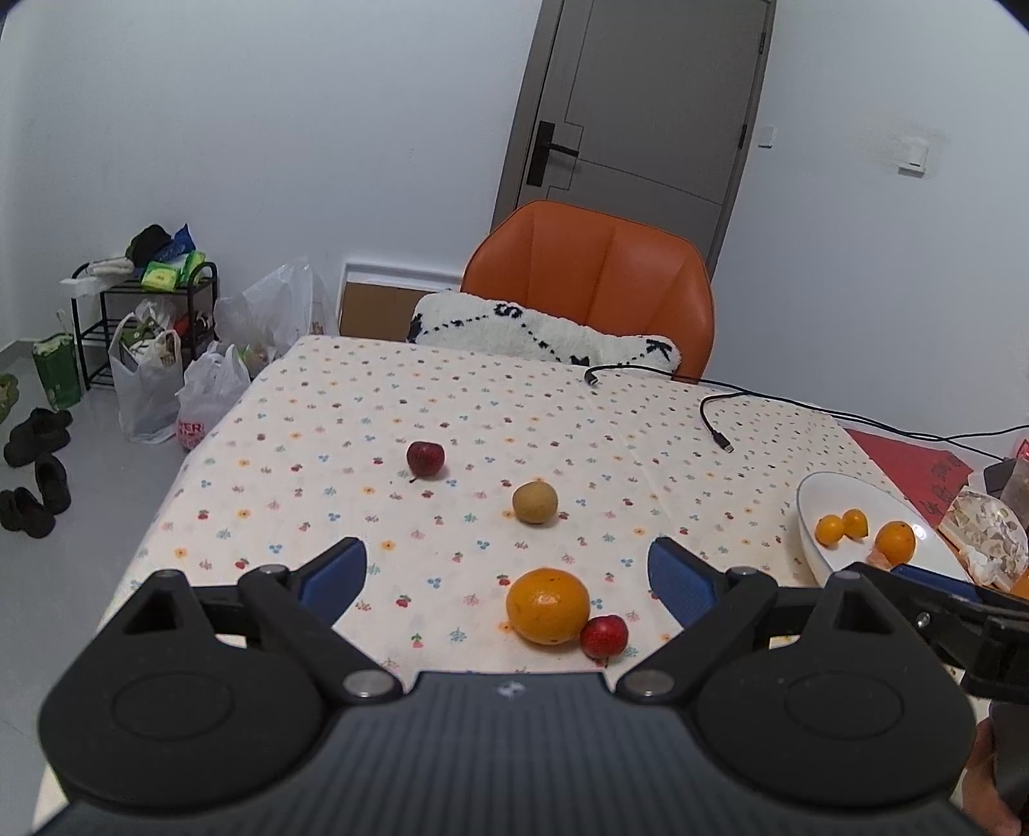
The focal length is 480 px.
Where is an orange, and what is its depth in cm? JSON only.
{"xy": [548, 602], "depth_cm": 20.5}
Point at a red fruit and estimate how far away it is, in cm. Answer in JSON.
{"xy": [605, 634], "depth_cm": 20.5}
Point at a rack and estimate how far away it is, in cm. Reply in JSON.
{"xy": [201, 337], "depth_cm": 140.9}
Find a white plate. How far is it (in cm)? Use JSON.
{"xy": [823, 492], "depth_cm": 34.2}
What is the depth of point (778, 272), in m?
1.311
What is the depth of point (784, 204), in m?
1.265
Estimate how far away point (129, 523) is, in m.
1.001
